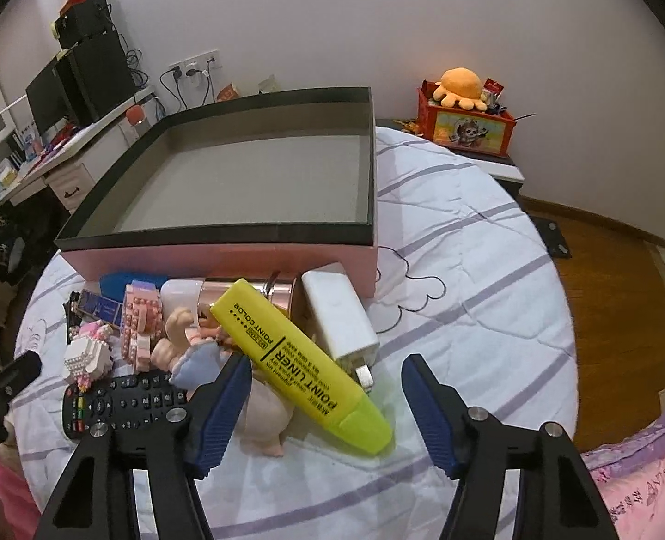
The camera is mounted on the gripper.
### Estimate the camera's range to the point at 104,256.
17.1 cm

### how far away is the yellow marker located at 303,363 from the box located at 220,243
8.4 cm

### i need the depth for the point at 424,98
81.0 cm

### distance from camera to the yellow marker located at 303,363?
11.3 cm

